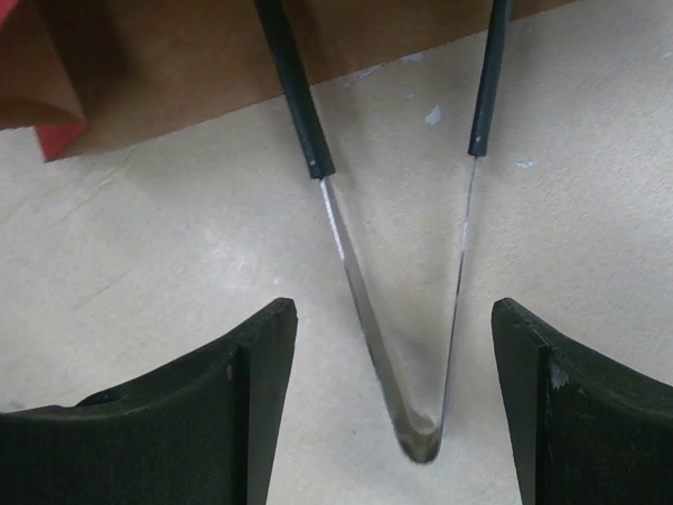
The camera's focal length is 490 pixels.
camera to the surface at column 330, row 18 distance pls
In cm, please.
17.3 cm
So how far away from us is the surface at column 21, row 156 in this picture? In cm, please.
20.9 cm
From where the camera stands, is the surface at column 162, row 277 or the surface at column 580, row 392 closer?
The surface at column 580, row 392
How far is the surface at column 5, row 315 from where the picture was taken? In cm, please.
22.2 cm
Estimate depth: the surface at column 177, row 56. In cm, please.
18.8 cm
